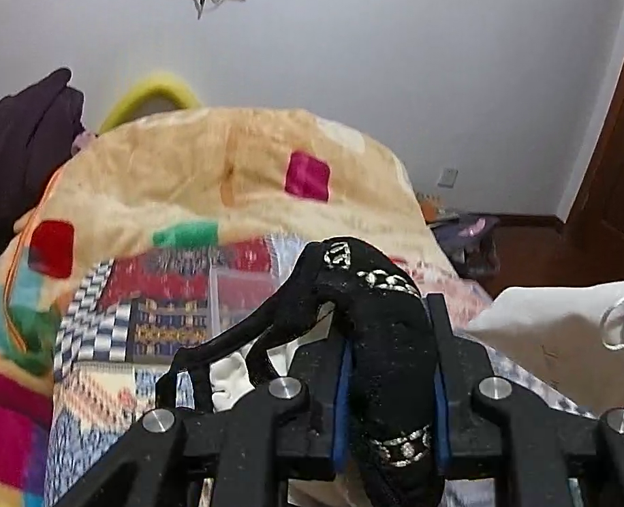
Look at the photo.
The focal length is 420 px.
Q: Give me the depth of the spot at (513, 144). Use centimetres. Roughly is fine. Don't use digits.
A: One hundred eighty-three centimetres
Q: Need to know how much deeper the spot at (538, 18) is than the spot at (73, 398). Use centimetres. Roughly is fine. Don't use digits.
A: One hundred nineteen centimetres
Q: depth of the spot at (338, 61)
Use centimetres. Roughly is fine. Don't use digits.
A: One hundred forty-four centimetres
